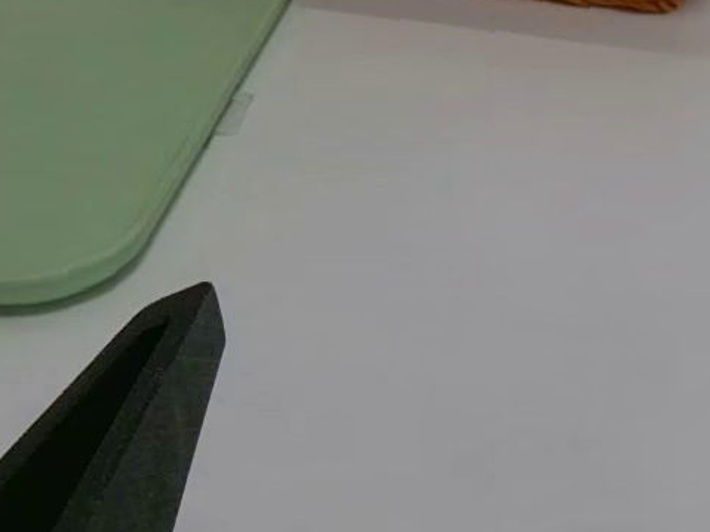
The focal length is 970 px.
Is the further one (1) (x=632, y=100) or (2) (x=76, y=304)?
(1) (x=632, y=100)

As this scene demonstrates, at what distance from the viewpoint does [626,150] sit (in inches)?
13.80

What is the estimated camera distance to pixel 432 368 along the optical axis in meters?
0.259

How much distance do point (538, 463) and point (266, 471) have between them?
2.61 inches

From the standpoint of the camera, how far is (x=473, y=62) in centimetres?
40.0

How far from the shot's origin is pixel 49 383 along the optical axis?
0.254 meters

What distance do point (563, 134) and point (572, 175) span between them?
30mm

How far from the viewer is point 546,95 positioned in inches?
15.02

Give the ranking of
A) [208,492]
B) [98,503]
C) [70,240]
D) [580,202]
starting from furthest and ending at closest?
[580,202], [70,240], [208,492], [98,503]

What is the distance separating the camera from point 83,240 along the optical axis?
0.981 feet

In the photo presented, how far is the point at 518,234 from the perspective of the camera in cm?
30.7

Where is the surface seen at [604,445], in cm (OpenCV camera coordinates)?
(6.3, 4.6, 23.7)

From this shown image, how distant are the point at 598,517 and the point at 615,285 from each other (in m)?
0.091

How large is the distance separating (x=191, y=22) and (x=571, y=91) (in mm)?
156

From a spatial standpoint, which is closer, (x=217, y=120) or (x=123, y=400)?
(x=123, y=400)

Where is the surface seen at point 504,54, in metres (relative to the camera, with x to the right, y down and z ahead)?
(0.064, -0.089, 0.409)

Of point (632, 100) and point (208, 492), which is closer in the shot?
point (208, 492)

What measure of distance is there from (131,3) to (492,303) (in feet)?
0.745

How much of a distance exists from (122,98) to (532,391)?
0.632ft

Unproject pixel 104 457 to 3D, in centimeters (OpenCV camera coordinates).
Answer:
(-2.2, 1.8, 9.1)

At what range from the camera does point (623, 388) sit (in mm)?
253

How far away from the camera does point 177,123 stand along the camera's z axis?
352 millimetres

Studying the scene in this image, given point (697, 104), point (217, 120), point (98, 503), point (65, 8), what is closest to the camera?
point (98, 503)
